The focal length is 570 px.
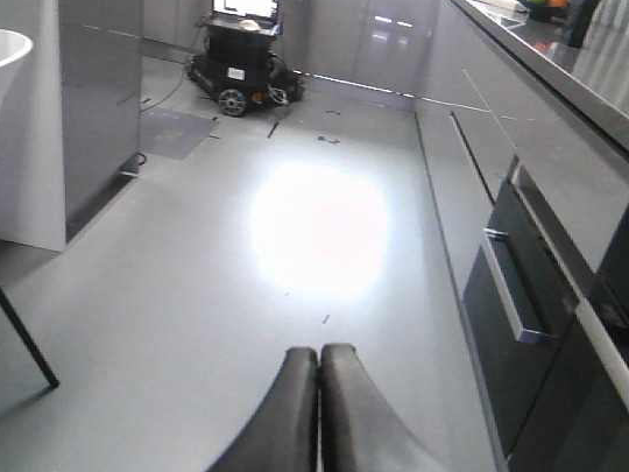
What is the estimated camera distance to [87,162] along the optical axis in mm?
1857

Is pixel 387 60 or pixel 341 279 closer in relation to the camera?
pixel 341 279

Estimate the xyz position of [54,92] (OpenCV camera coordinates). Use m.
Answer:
(-0.700, -0.386, 1.555)

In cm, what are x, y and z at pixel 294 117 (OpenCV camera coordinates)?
(-12.3, -71.2, 343.7)

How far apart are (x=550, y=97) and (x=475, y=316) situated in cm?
61.5

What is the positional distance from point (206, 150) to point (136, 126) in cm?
51.9

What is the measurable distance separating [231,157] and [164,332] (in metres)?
1.308

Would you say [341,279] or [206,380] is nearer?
[206,380]

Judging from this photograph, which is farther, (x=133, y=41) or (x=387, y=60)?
(x=387, y=60)

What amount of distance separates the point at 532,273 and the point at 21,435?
111.2 centimetres

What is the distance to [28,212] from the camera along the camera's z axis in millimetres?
1748

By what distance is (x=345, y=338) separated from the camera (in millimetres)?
1662

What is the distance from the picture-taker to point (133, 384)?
1375 mm

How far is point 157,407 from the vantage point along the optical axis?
1.327m

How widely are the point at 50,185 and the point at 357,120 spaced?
2258 millimetres

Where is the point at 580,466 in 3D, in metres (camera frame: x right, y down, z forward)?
(0.401, 0.347, 0.880)

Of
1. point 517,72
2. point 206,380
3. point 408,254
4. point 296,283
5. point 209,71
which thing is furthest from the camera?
point 209,71

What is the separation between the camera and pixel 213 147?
278.1 cm

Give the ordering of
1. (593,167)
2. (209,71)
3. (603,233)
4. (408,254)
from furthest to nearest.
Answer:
(209,71) > (408,254) > (593,167) > (603,233)

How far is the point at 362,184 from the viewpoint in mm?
2704

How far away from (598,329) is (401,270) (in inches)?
47.32

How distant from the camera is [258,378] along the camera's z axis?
146.4 centimetres

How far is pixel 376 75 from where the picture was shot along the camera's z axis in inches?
158.33
